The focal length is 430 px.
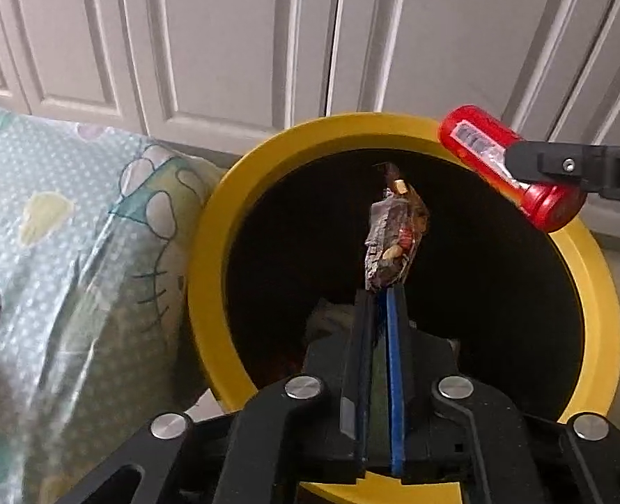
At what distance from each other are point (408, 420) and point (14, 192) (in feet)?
0.764

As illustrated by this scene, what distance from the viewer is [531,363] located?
0.994 ft

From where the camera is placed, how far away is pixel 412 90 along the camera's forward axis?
25.49 inches

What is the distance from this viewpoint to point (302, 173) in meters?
0.297

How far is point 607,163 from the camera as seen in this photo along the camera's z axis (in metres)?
0.112

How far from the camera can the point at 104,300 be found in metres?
0.169

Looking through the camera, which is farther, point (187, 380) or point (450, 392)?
point (187, 380)

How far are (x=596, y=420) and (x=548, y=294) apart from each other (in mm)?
263

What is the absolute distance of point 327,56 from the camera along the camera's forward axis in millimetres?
636

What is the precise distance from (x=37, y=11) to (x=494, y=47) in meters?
0.901

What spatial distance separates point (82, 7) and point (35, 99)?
1.205 ft

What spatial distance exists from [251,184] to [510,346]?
0.838 feet

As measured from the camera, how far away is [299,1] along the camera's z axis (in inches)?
22.40

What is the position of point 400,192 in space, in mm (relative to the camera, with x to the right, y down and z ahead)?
(35, -23, 160)

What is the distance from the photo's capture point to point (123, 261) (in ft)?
0.600

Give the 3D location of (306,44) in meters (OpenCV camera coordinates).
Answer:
(-0.014, -0.328, 0.627)

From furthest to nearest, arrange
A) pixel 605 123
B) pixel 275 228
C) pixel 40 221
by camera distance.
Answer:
pixel 605 123, pixel 275 228, pixel 40 221

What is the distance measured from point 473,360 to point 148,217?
32.5 cm

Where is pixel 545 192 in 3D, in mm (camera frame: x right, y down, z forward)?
(106, -26, 172)

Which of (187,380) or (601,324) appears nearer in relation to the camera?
(187,380)

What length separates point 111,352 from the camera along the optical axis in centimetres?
16.0

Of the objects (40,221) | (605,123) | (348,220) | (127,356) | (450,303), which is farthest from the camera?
(605,123)

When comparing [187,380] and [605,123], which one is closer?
[187,380]
